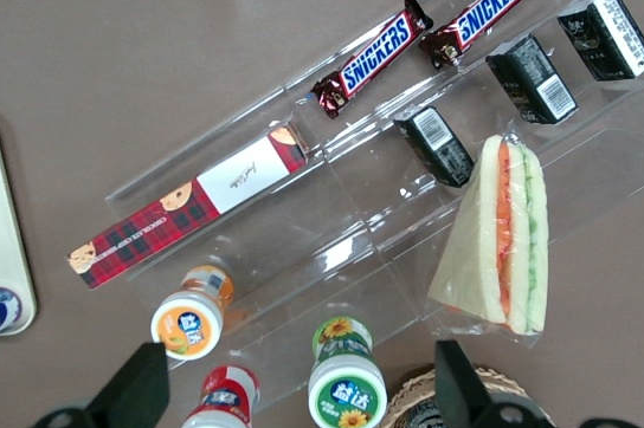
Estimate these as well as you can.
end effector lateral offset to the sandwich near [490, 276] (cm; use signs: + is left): -10.9
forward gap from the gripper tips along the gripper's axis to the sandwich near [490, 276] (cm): 13.5
